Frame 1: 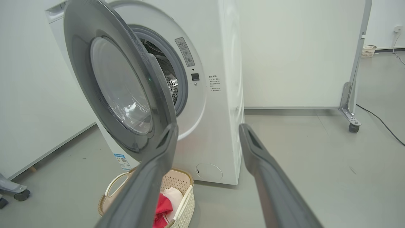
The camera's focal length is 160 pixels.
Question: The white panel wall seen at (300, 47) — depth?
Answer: about 31.0 in

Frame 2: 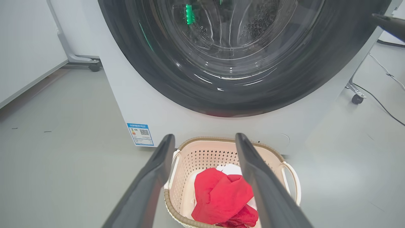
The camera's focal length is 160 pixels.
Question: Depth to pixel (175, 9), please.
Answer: about 11.9 in

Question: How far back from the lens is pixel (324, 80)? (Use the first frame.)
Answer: about 32.5 in

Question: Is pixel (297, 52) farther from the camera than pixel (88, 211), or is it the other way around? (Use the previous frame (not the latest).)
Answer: pixel (297, 52)

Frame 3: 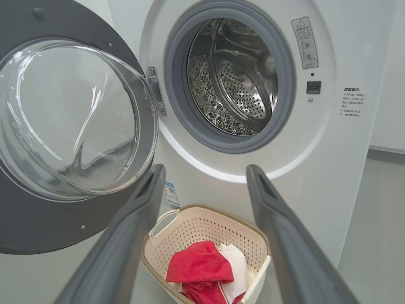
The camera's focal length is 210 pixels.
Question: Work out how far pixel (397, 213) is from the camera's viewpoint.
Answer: about 24.3 in

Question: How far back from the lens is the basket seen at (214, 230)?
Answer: about 23.2 in

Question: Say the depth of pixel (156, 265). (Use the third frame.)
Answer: about 19.7 in

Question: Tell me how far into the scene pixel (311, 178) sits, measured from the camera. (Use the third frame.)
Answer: about 16.1 in

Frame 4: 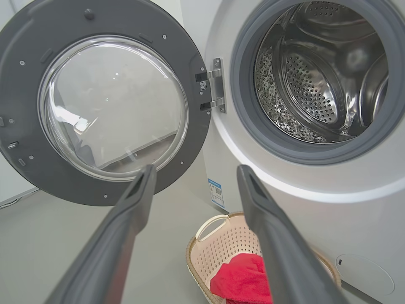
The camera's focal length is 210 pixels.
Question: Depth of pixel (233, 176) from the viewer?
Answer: about 23.6 in

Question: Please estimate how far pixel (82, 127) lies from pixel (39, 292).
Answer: about 21.4 in

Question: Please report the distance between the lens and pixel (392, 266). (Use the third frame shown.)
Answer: about 18.9 in

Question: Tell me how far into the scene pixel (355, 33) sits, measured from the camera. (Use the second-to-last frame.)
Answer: about 11.4 in

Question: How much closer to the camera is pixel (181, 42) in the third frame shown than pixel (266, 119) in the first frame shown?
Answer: 21.5 in

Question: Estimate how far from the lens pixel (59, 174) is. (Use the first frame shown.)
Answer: about 34.3 in

